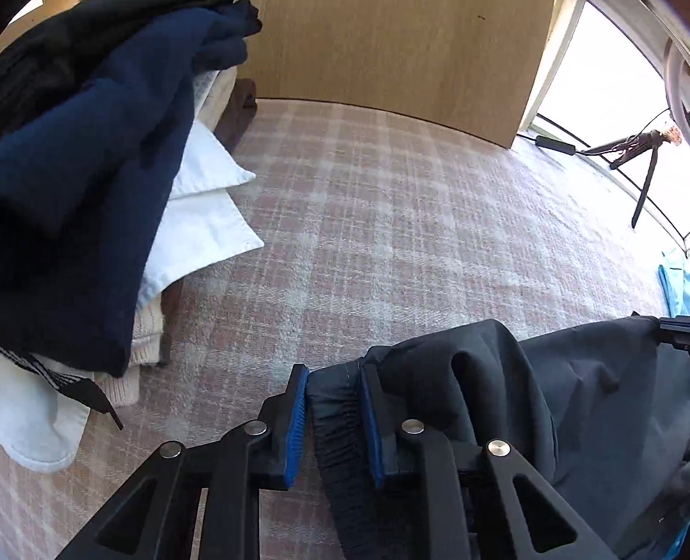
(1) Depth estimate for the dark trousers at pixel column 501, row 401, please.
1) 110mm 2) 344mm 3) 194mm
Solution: 1) 110mm
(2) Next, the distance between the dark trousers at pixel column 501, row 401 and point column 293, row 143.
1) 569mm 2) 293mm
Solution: 2) 293mm
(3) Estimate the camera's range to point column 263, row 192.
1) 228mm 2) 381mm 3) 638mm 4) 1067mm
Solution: 1) 228mm
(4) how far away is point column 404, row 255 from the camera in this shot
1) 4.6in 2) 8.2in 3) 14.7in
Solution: 2) 8.2in
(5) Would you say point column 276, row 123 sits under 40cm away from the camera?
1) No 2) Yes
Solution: 2) Yes
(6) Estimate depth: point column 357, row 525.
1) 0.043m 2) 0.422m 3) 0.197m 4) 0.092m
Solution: 4) 0.092m
